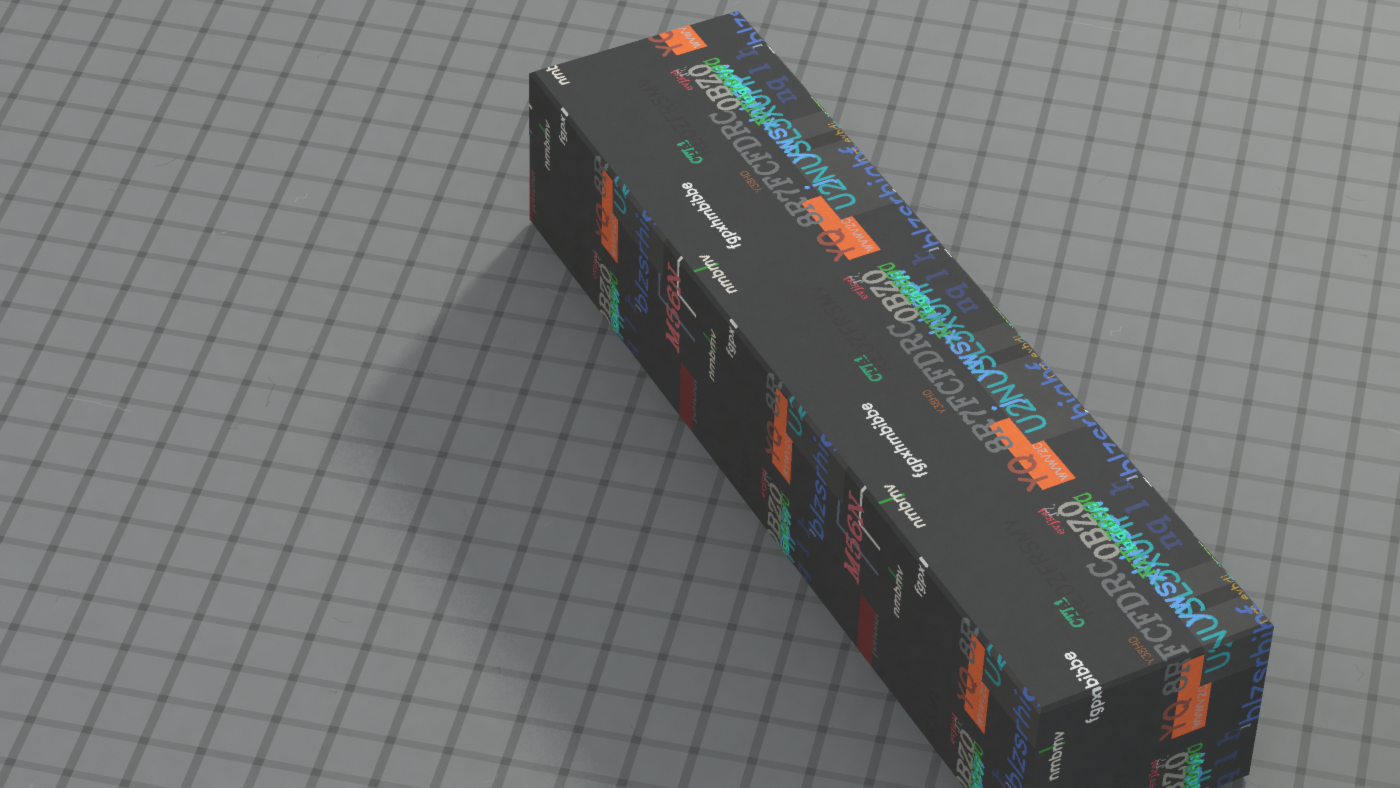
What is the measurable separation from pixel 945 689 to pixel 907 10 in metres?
0.230

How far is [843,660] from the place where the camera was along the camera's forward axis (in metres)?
0.782

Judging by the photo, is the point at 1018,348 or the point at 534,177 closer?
the point at 1018,348

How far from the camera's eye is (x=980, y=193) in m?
0.886

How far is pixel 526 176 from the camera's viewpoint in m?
0.887

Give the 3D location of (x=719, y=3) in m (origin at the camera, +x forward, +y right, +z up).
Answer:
(0.934, 0.004, 0.088)

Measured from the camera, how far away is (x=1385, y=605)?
79.6cm

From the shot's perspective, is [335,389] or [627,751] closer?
[627,751]

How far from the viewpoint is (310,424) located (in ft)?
2.713

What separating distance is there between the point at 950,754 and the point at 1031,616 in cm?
3.8

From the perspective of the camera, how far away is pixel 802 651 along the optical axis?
0.783 meters

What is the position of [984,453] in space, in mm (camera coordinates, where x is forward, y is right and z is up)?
(766, 53, -11)

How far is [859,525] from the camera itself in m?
0.764

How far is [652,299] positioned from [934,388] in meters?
0.072

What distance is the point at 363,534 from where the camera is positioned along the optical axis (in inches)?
31.65

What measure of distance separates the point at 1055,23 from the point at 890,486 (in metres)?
0.205

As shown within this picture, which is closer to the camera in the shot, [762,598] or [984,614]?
[984,614]
